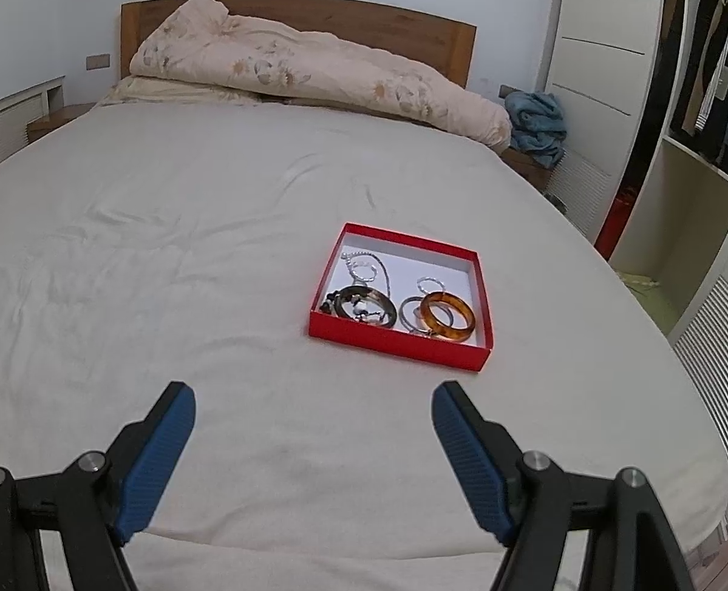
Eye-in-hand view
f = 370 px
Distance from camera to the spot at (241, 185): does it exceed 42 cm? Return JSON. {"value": true}
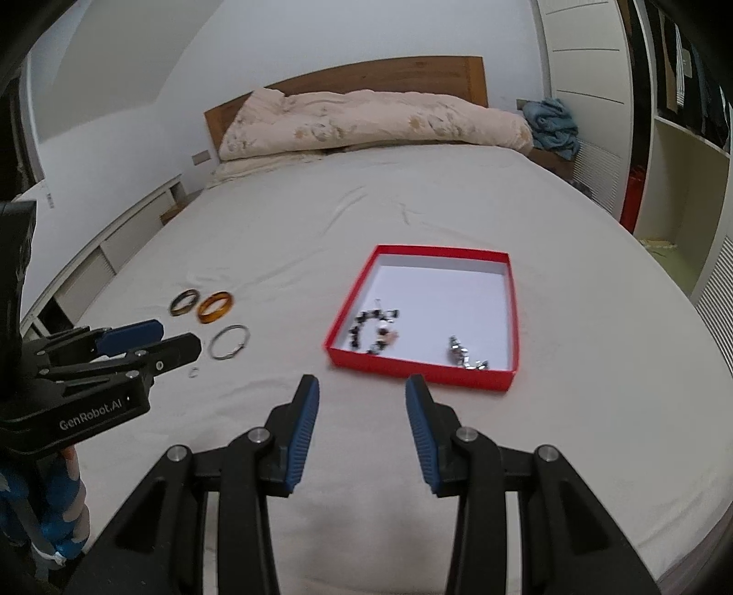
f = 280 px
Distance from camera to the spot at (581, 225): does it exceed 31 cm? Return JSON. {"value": true}
